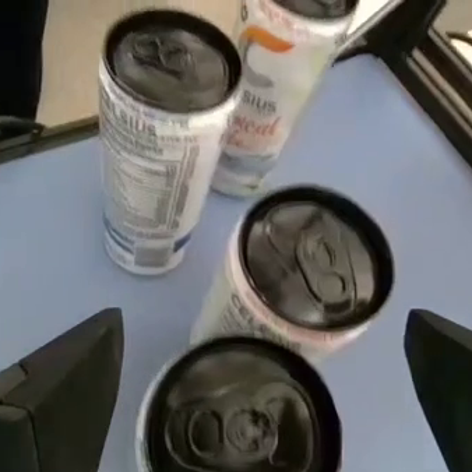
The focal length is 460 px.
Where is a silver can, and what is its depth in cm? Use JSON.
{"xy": [292, 30], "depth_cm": 21.4}
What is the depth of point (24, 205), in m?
0.301
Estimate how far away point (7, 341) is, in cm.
26.2
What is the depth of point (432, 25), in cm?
44.3
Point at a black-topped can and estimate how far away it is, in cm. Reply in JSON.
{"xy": [300, 286], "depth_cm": 14.6}
